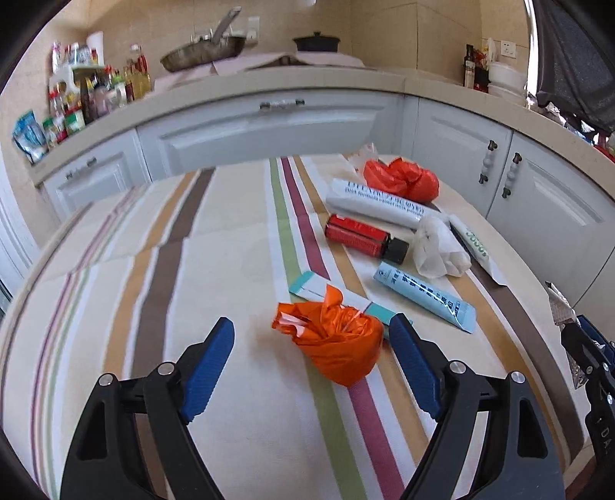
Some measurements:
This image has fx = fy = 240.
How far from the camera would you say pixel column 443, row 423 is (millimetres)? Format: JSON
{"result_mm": 46}
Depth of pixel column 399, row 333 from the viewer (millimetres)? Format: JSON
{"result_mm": 100}
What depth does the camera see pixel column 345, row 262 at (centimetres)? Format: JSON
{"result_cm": 18.9}
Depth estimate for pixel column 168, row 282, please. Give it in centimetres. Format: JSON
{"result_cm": 17.6}
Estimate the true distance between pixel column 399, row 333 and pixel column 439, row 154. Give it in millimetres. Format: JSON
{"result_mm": 681}
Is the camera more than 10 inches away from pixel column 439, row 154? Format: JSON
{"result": true}
